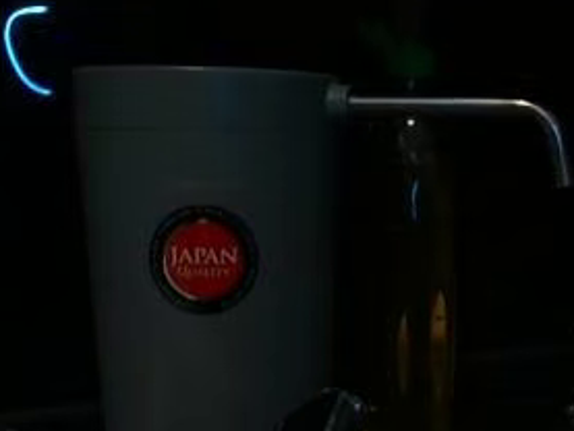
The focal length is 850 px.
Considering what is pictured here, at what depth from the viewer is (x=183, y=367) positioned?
38.2 centimetres

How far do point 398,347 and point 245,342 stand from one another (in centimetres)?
13.4

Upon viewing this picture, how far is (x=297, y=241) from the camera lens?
0.392 meters

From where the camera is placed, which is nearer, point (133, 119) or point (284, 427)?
point (284, 427)

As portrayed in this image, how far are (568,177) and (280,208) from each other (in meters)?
0.129

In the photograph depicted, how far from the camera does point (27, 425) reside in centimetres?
49.7

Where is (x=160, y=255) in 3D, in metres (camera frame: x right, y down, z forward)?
(-0.053, 0.018, 0.374)

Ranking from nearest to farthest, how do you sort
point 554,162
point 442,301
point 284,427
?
point 284,427, point 554,162, point 442,301

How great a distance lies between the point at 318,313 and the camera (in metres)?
0.408

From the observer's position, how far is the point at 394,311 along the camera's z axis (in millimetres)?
484

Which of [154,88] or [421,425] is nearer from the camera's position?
[154,88]

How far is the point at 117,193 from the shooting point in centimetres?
37.8

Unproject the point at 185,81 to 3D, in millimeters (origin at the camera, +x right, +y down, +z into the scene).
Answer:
(-41, -55, 369)

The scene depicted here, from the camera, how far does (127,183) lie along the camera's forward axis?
37.5 cm

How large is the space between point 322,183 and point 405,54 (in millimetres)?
127

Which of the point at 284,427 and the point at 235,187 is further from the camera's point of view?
the point at 235,187

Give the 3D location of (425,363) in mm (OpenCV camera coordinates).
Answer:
(82, 87, 488)

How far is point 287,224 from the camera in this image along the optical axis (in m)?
0.387

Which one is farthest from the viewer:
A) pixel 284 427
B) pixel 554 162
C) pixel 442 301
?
pixel 442 301

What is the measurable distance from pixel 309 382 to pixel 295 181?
9.9 cm

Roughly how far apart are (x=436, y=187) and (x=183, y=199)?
167mm

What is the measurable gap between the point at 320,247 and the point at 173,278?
7.2 cm

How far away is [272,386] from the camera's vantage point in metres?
0.395
